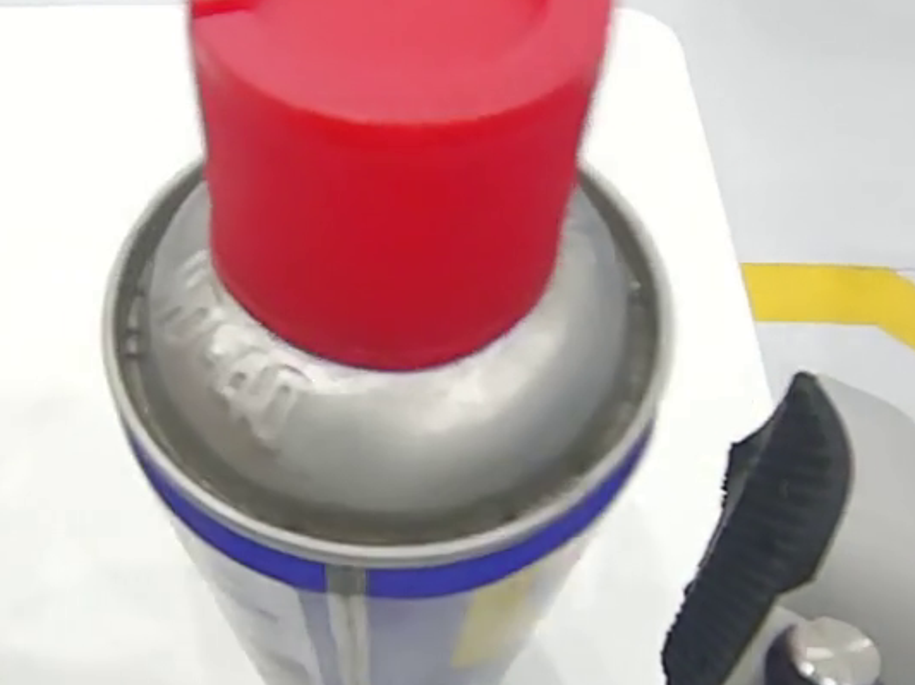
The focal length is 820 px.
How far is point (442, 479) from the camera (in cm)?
7.4
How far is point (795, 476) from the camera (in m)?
0.09
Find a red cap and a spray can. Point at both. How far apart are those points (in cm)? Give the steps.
Red cap: at (399, 40), depth ≈ 5.7 cm
Spray can: at (390, 342), depth ≈ 7.0 cm
Difference in the image plane ≈ 2.0 cm
Depth difference = 7.0 - 5.7 = 1.3 cm
Distance = √(difference in the image plane² + depth difference²) = √(2.0² + 1.3²) = 2.4 cm
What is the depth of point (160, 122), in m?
0.34
